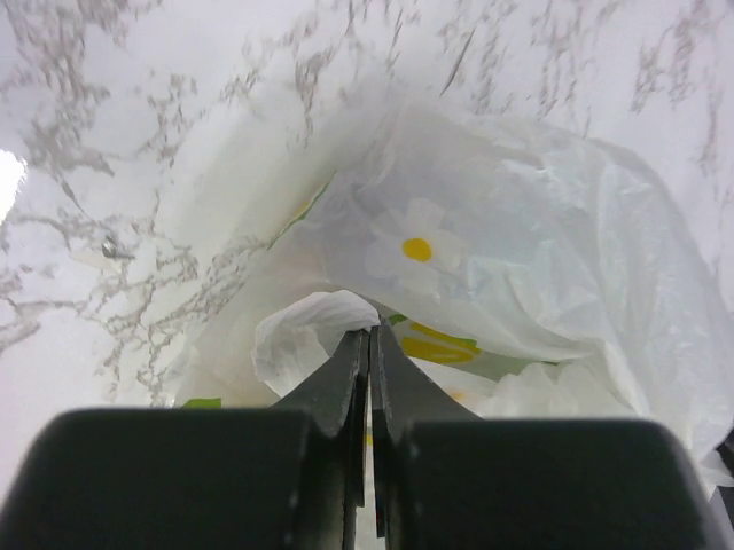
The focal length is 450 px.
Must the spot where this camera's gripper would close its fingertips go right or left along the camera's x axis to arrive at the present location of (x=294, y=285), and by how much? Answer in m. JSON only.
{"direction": "left", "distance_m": 0.040}

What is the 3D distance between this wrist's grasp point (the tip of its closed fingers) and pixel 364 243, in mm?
100

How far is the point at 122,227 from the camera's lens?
0.209 metres

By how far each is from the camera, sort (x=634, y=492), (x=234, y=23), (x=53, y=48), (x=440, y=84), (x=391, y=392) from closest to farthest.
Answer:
(x=634, y=492)
(x=391, y=392)
(x=53, y=48)
(x=234, y=23)
(x=440, y=84)

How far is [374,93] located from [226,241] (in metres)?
0.116

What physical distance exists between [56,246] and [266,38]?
0.461 ft

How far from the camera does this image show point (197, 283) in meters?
0.228

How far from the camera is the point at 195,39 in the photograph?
0.210 meters

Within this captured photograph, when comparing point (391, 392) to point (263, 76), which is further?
point (263, 76)

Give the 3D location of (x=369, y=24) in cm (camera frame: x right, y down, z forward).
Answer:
(-0.2, -13.9, 24.5)

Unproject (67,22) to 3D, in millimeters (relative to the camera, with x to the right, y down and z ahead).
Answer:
(-130, -108, 189)

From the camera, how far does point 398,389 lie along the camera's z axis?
0.303 feet

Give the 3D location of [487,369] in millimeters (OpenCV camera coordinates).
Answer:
(63, 51, 246)

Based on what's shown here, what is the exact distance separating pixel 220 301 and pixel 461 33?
21.1cm

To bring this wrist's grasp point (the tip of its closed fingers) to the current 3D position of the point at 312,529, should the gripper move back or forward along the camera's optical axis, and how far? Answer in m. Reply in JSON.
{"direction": "back", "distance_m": 0.104}

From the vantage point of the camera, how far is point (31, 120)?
18.9 centimetres

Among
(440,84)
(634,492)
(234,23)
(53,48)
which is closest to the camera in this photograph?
(634,492)

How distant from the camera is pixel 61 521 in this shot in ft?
0.096

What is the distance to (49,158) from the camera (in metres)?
0.194

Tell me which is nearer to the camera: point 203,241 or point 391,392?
point 391,392

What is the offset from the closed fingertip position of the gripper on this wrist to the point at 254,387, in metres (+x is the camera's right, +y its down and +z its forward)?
(-0.062, 0.041, 0.090)

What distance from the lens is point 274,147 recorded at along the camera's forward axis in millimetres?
234

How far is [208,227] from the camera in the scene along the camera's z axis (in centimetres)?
22.6

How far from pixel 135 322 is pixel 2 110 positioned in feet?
0.343

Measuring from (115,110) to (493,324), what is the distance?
8.32 inches

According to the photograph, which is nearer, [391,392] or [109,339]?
[391,392]

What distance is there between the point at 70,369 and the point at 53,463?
217 millimetres
